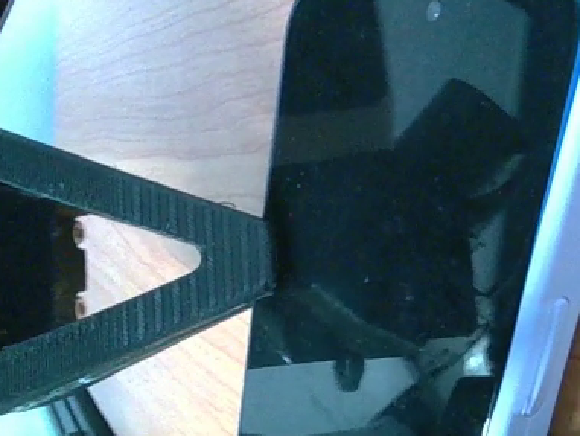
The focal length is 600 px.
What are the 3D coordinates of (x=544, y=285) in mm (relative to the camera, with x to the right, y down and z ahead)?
(34, 9, 76)

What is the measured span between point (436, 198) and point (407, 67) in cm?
2.3

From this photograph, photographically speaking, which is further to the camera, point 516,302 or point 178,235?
point 178,235

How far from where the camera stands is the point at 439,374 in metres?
0.091

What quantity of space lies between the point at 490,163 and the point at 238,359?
0.133m

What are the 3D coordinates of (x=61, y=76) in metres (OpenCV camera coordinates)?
(-0.167, -0.103, 0.473)

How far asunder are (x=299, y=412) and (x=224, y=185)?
0.325 ft

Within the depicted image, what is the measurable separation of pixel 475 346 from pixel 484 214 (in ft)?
0.064

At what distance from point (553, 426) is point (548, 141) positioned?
47 mm

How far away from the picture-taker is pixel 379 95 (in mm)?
106

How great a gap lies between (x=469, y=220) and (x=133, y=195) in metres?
0.070

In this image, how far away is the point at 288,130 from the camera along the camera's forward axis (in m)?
0.132

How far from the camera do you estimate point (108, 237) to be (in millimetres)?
346

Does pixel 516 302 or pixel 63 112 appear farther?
pixel 63 112

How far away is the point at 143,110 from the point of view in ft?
0.947

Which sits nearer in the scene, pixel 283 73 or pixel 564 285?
pixel 564 285

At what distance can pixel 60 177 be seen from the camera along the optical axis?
0.123m

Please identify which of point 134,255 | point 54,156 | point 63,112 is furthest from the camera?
point 63,112

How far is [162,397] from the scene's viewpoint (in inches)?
10.47

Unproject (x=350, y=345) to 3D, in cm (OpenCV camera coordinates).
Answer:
(1.2, 2.4, 11.2)

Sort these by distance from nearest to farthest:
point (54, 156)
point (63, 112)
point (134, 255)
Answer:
point (54, 156) < point (134, 255) < point (63, 112)

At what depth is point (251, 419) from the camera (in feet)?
0.471

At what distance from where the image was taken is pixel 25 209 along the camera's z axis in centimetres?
15.1
